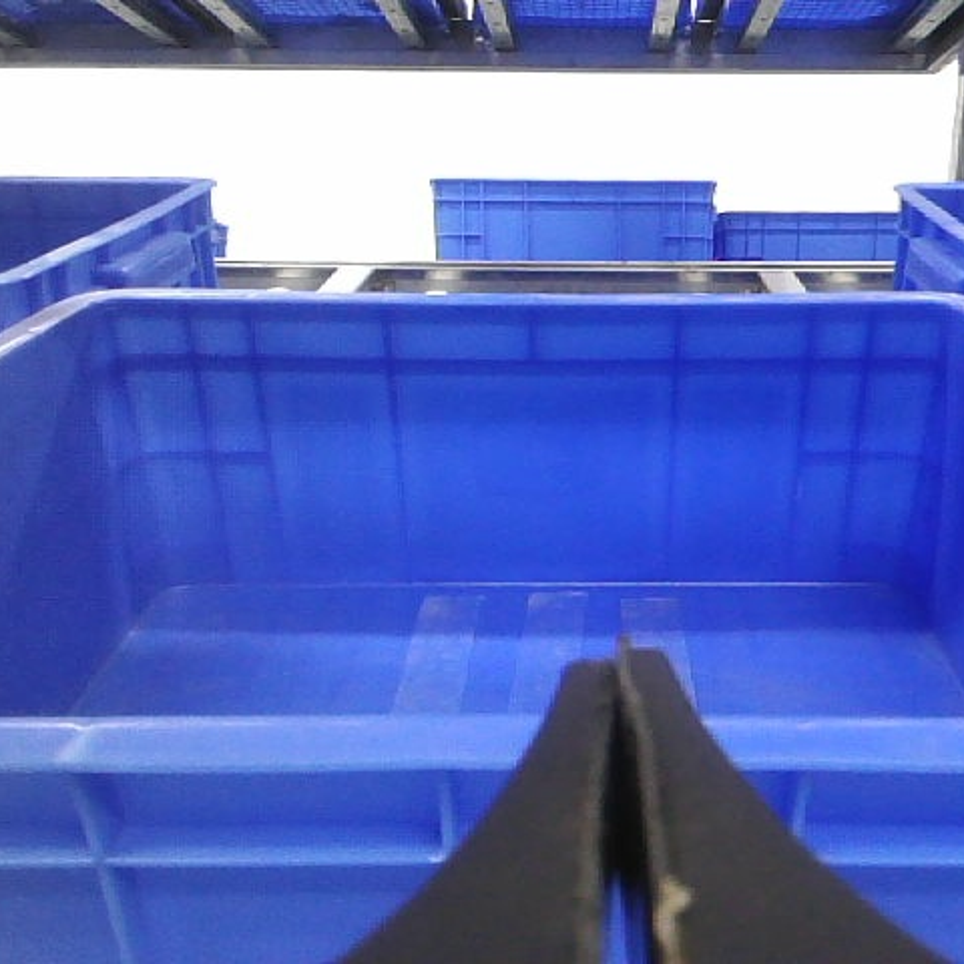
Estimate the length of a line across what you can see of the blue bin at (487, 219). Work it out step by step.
Real size ~ 42.6 cm
Edge pixels: (436, 219), (713, 221)
Apparent size = sqrt((713 - 436)**2 + (221 - 219)**2) = 277 px
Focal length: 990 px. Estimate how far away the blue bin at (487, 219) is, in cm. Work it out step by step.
Distance = focal length * real size / apparent size = 990 * 42.6 / 277 = 152.3 cm
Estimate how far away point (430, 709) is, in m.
0.443
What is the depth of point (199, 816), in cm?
19.8
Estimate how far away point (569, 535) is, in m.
0.520
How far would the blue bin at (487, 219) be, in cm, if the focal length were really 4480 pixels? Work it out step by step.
Distance = focal length * real size / apparent size = 4480 * 42.6 / 277 = 689.0 cm
